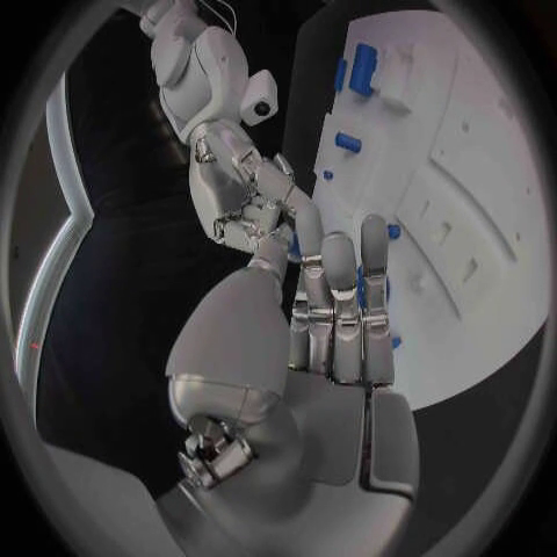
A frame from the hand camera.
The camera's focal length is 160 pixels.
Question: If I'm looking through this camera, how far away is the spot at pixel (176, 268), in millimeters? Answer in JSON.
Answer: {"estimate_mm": 676}

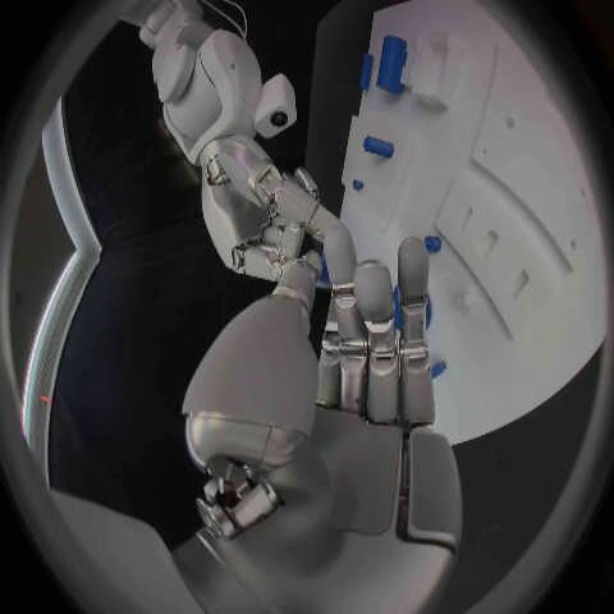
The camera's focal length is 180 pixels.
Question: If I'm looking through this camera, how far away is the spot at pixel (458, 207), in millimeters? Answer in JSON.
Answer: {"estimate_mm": 92}

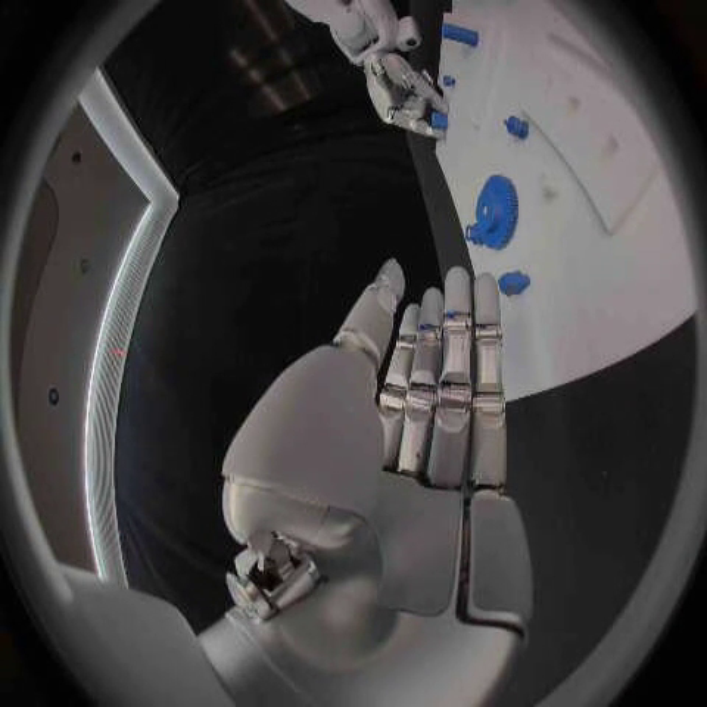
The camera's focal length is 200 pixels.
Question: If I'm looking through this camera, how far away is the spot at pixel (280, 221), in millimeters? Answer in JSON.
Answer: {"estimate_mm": 747}

